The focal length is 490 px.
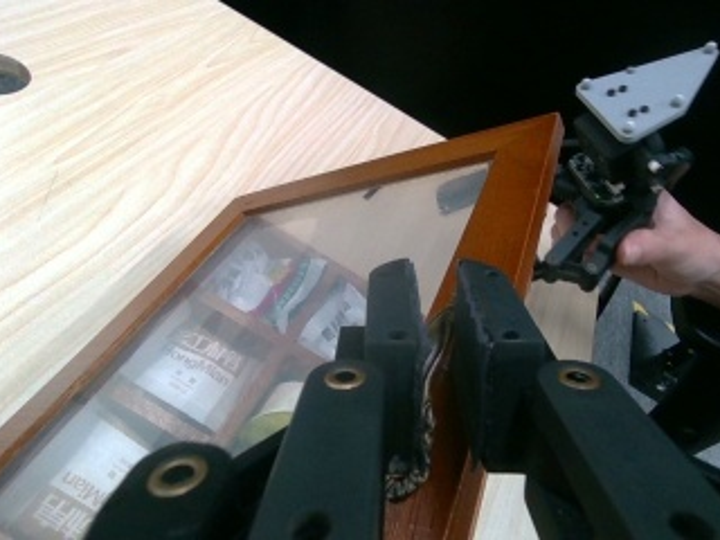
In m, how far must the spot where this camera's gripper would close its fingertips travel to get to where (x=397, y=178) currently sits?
0.13

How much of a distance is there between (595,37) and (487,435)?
60.7cm

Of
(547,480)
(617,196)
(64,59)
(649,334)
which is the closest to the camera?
(547,480)

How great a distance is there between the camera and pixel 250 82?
472mm

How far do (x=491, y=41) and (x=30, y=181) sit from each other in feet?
1.69

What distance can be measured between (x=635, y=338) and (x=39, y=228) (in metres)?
1.65

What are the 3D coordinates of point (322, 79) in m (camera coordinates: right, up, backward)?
(-0.038, 0.201, -0.518)

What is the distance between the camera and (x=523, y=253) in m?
0.14

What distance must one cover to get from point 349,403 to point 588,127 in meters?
0.28

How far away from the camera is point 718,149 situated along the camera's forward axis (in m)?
0.56

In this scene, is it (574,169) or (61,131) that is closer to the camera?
(574,169)

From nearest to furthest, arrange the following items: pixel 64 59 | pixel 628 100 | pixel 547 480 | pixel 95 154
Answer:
1. pixel 547 480
2. pixel 628 100
3. pixel 95 154
4. pixel 64 59

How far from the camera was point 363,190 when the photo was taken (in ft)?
0.82

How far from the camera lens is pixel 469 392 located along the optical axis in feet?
0.28

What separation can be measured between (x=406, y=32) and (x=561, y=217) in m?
0.42

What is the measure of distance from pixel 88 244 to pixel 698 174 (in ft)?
2.17

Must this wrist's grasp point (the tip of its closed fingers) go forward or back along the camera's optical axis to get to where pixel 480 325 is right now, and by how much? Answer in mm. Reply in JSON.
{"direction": "back", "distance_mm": 30}

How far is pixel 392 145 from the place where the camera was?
0.49 m

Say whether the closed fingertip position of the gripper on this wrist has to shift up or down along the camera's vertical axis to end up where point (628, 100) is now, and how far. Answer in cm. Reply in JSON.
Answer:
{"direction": "up", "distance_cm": 10.3}

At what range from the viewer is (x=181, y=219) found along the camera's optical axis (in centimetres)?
35.2

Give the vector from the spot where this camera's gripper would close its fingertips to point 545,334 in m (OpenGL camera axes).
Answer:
(0.143, -0.047, -0.297)

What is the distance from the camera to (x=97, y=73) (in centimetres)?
40.9

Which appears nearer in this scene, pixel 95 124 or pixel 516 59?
pixel 95 124

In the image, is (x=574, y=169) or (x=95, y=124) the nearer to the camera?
(x=574, y=169)

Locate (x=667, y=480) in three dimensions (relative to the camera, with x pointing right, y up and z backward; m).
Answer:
(0.034, -0.023, -0.052)

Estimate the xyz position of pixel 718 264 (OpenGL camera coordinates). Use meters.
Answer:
(0.257, 0.004, -0.333)

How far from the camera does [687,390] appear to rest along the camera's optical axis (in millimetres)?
468
